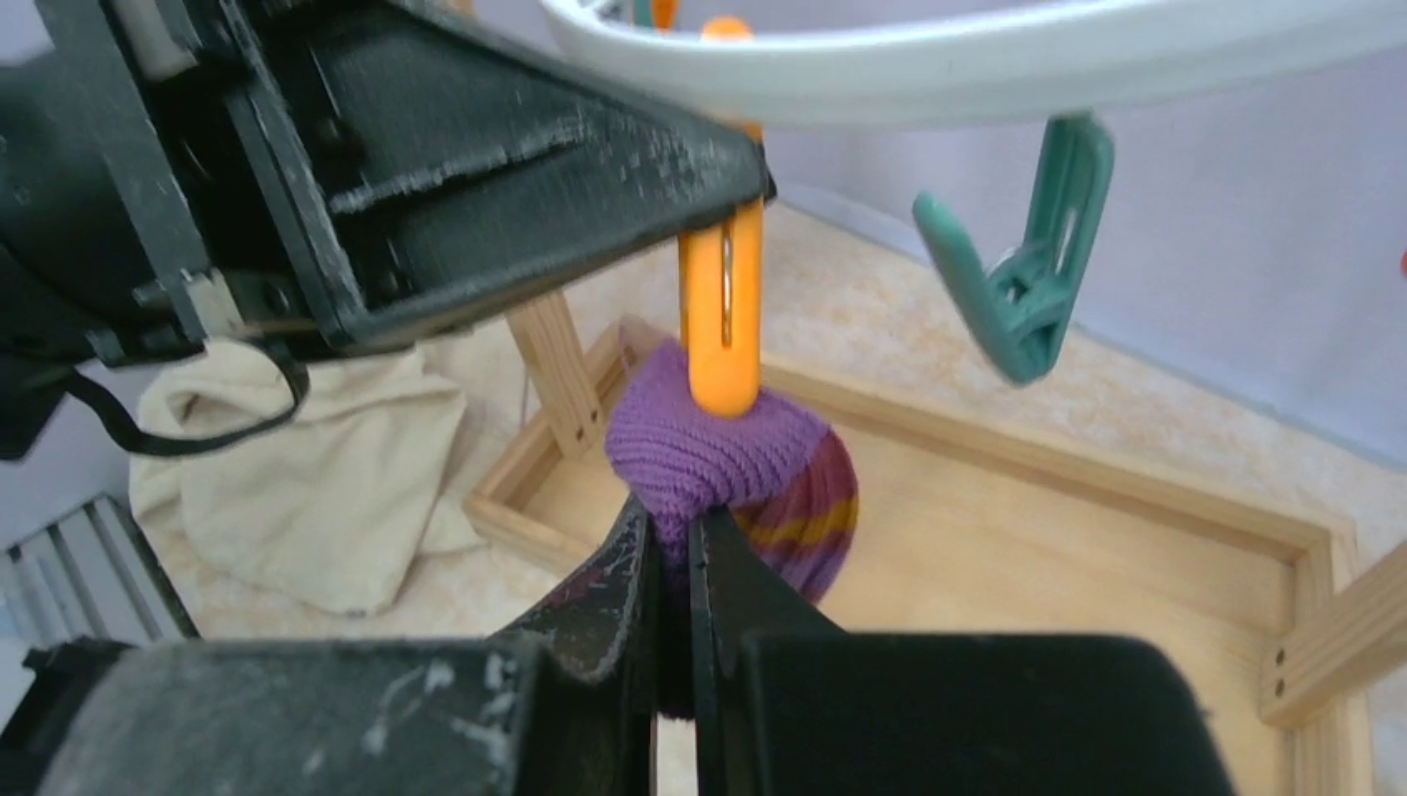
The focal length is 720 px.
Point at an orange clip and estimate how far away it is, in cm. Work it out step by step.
Position in the image: (720, 252)
Edge pixels: (720, 224), (720, 415)
Size in pixels = 415 − 224 = 191 px
Actual size ≈ 3.8 cm
Depth = focal length × actual size / size in pixels = 720 × 3.8 / 191 = 14.3 cm
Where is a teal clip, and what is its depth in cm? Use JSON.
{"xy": [1012, 302], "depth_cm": 13.6}
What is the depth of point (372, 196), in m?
0.13
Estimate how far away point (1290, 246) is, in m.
0.54
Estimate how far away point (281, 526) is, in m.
0.57
